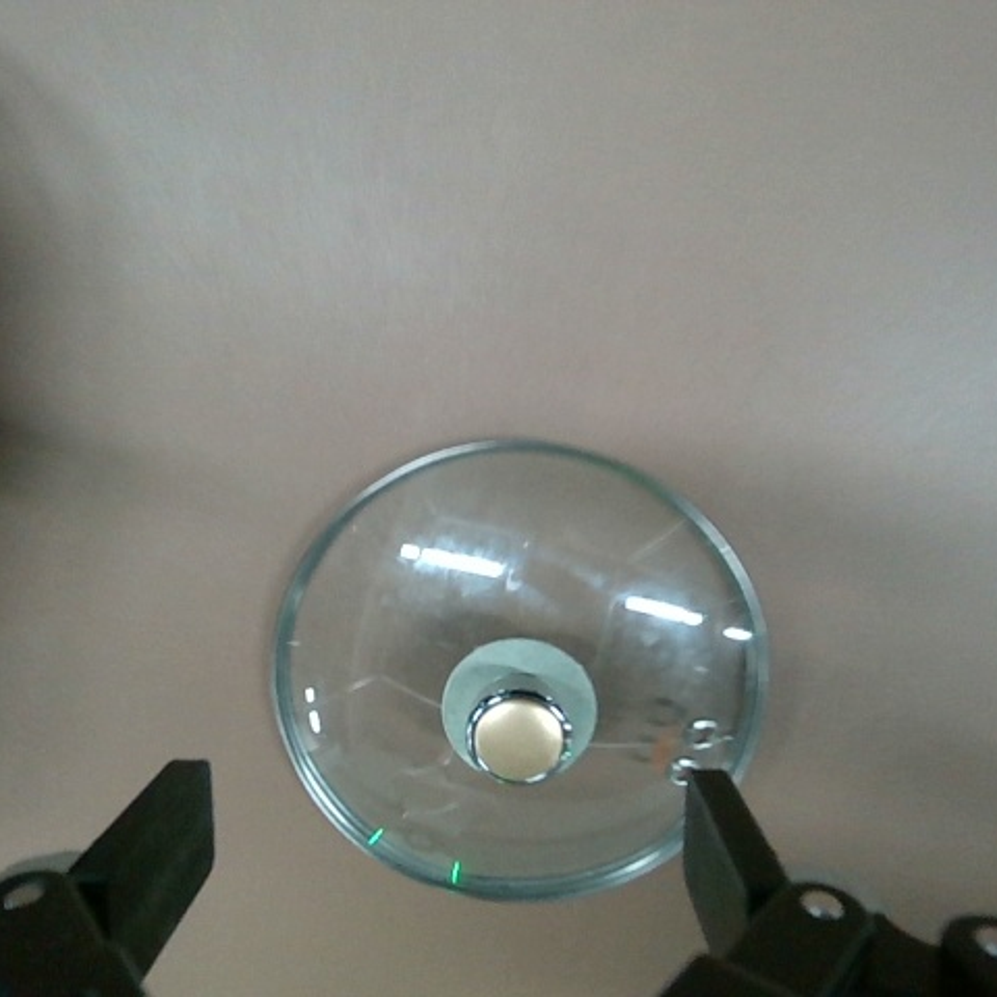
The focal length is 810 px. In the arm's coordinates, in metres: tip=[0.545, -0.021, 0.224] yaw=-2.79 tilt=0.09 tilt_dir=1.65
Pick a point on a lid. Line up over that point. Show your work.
Lid: pixel (453, 603)
Going straight down, the gripper lands at: (490, 557)
Gap right in the picture ≈ -0.018 m
Gap up in the picture ≈ -0.023 m
Picture right, in the arm's axes = (cos(yaw), sin(yaw)) = (cos(-2.79), sin(-2.79)) = (-0.939, -0.344)
Picture up, in the arm's axes = (-sin(yaw), cos(yaw)) = (0.344, -0.939)
Move = gap right × picture right + gap up × picture up = -0.018 × (-0.939, -0.344) + (-0.023) × (0.344, -0.939) = (0.009, 0.028) m
Goal = tip + move = (0.545, -0.021) + (0.009, 0.028) = (0.554, 0.007) m
Distance to move = √(0.009² + 0.028²) = 0.029 m
Lined up before moving (within 0.02 m)? 0.029 ≥ 0.02, so no
